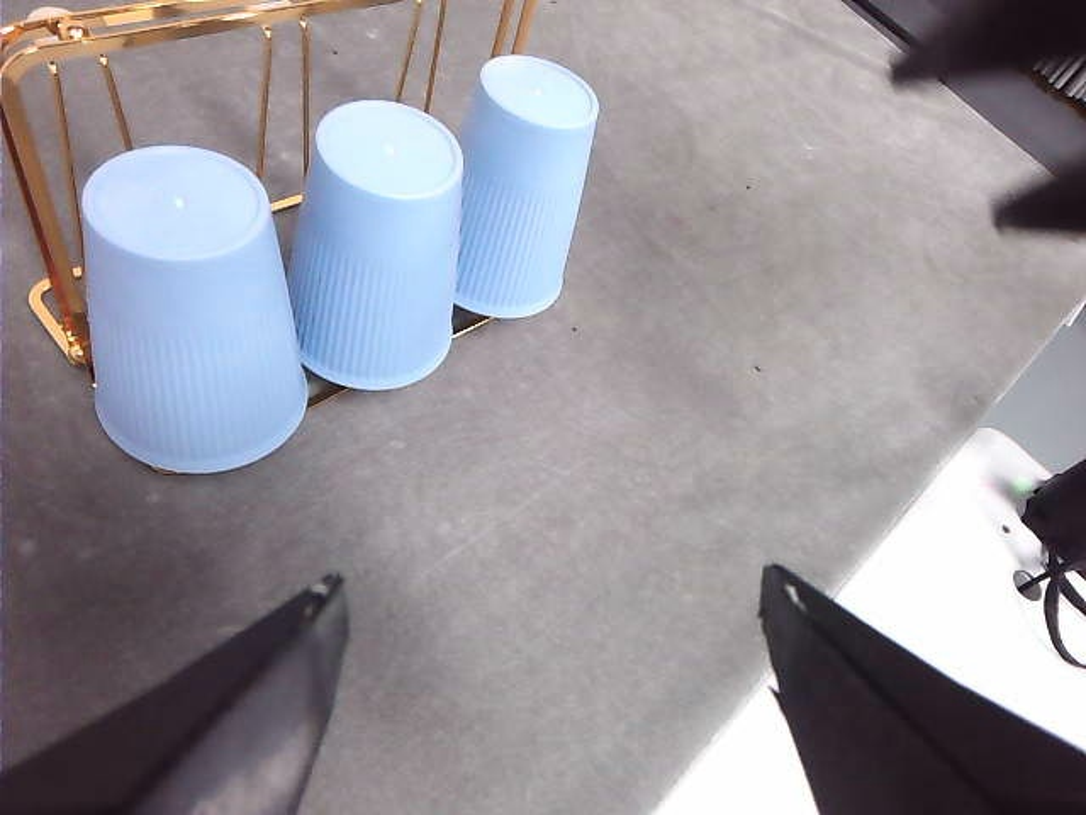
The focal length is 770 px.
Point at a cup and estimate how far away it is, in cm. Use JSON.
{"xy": [194, 343], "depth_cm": 26.8}
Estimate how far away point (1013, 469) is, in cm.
53.5
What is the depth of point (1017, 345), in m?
0.621
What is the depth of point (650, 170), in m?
0.598
